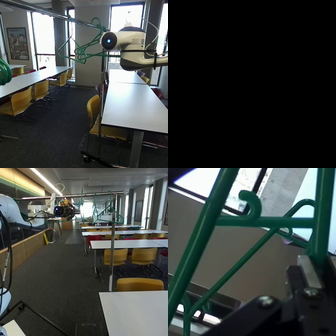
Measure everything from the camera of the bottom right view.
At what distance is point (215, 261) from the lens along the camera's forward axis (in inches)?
147.24

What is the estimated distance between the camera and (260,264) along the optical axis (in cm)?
381.2

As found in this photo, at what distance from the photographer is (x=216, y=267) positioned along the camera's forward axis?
12.313ft

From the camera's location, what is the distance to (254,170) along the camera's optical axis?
3861mm

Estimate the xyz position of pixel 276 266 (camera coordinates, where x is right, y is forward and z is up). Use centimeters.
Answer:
(30.2, 383.8, -17.4)

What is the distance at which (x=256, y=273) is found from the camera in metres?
3.833

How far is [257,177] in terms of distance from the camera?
388.0cm

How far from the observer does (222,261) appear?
3.748 m

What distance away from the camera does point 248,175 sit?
12.684ft

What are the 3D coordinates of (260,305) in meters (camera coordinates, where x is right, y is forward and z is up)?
(0.003, 0.121, -0.020)

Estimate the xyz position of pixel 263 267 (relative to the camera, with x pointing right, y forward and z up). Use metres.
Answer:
(0.139, 3.823, -0.190)

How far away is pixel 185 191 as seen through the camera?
3.737 m
